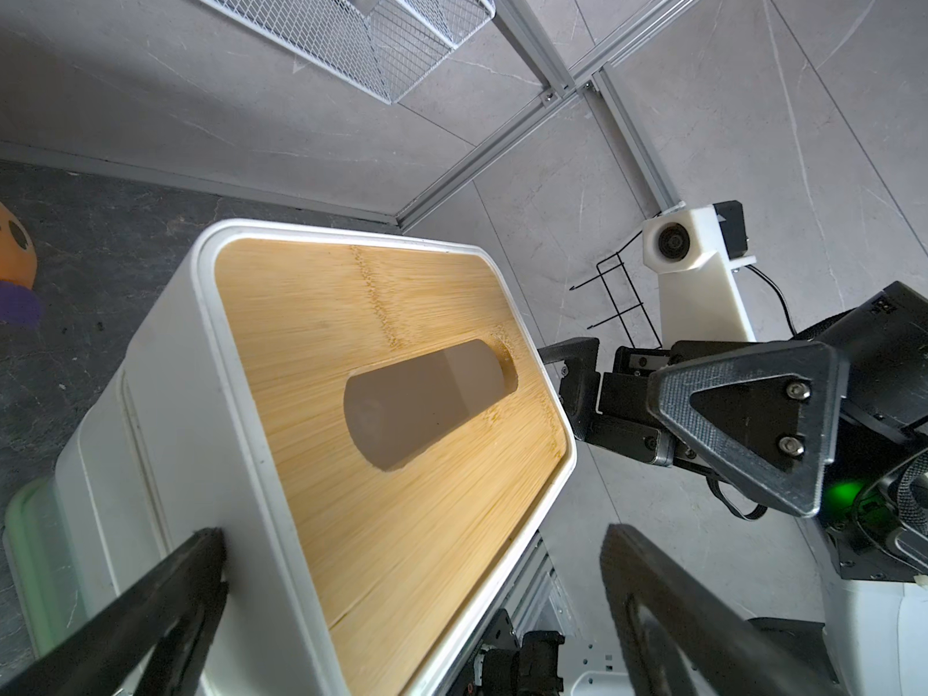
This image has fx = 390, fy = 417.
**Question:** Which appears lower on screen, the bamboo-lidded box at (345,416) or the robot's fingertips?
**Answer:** The robot's fingertips

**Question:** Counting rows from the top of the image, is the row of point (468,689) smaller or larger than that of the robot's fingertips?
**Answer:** Larger

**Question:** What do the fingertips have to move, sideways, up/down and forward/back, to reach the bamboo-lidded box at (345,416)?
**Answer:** Left by 2.0 centimetres, up by 1.8 centimetres, forward by 2.8 centimetres

